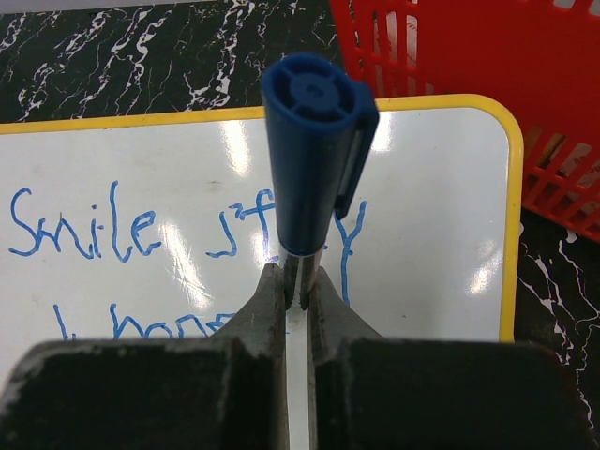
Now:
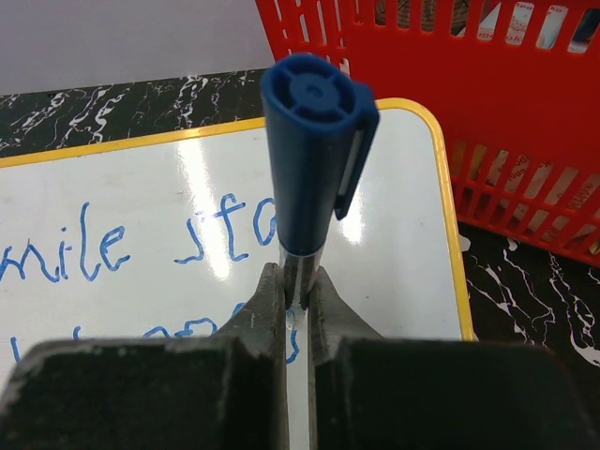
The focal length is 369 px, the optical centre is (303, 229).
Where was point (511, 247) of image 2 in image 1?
[569, 239]
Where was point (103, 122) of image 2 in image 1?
[145, 51]
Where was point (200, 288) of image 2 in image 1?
[229, 283]
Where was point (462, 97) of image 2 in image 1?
[549, 79]
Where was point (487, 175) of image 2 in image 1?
[560, 166]
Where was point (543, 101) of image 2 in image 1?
out of view
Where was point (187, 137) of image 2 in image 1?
[220, 118]
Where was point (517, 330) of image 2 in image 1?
[557, 330]
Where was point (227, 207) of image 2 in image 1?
[263, 204]
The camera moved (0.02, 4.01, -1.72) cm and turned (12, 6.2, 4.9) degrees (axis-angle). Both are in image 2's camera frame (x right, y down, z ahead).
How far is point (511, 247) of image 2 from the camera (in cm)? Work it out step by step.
Same point in image 1: (569, 239)
Lens distortion: small
Corrected for the turn = (569, 239) rotated by (-12, -6.2, -4.9) degrees = (520, 294)
Parallax in y = 294 − 247 = 47 px
Pixels from centre = 294 − 229 = 65 px
Depth = (focal length × move down − pixels from centre × move ahead) ÷ parallax = (369 × 4.01 − 65 × (-1.72)) ÷ 47 = (1479.69 − (-111.8)) ÷ 47 = 1591.49 ÷ 47 = 33.9 cm
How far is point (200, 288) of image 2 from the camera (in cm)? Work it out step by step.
Same point in image 1: (229, 283)
Lens distortion: small
Corrected for the turn = (229, 283) rotated by (-12, -6.2, -4.9) degrees = (190, 377)
Parallax in y = 377 − 288 = 89 px
Pixels from centre = 377 − 229 = 148 px
Depth = (focal length × move down − pixels from centre × move ahead) ÷ parallax = (369 × 4.01 − 148 × (-1.72)) ÷ 89 = (1479.69 − (-254.56)) ÷ 89 = 1734.25 ÷ 89 = 19.5 cm
